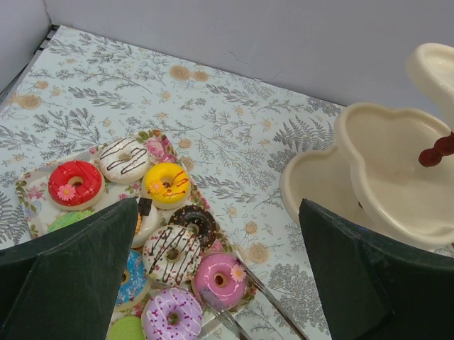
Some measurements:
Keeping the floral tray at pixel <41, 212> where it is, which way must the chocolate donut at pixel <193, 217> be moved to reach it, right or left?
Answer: left
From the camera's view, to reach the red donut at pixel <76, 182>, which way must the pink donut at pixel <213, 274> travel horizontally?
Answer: left
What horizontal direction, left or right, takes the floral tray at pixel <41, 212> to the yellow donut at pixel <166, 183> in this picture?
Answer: right
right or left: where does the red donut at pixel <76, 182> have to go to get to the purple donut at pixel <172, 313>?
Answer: right
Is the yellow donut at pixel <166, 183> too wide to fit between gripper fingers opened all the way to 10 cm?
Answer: no
